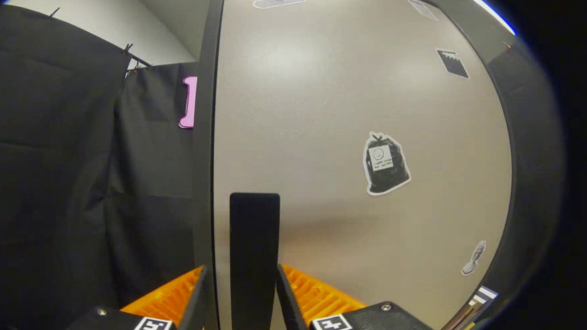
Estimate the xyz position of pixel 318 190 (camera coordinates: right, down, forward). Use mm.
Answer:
(18, 21, 156)

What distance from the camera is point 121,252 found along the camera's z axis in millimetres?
660

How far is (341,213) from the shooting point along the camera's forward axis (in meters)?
0.156

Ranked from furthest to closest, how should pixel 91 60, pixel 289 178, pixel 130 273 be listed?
pixel 130 273 > pixel 91 60 > pixel 289 178

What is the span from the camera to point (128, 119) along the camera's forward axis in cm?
73.9

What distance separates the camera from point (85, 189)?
1.881 ft

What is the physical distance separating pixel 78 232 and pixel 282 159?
942 millimetres

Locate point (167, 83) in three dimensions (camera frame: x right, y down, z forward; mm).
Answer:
(-565, -451, 827)

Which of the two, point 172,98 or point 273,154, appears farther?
point 172,98

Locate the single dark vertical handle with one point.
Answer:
(254, 262)

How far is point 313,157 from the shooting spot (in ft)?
0.519

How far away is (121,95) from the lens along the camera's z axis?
28.81 inches

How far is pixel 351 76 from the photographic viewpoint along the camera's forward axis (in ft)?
0.550

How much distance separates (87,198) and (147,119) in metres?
0.485

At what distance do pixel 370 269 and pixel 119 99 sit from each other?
112.4 centimetres

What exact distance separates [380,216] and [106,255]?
41.57 inches

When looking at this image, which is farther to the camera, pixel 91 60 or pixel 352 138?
pixel 91 60

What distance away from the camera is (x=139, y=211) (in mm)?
720
